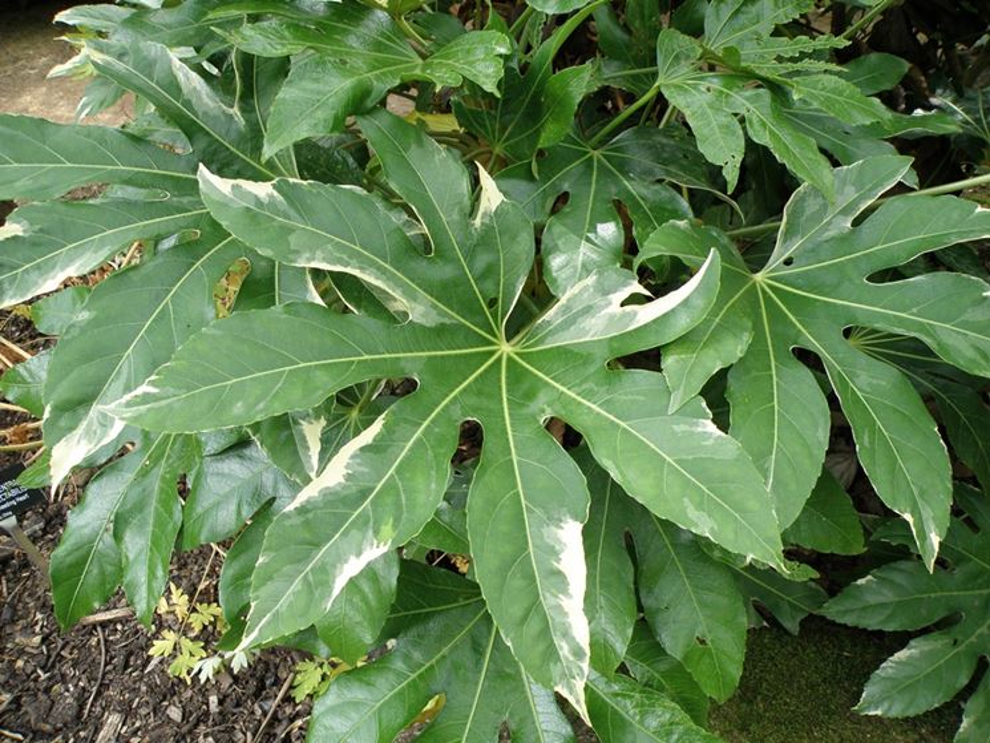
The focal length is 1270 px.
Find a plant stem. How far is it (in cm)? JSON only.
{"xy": [626, 114], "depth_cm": 72.8}
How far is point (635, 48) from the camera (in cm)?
76.4
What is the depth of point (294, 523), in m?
0.604
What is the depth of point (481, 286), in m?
0.682
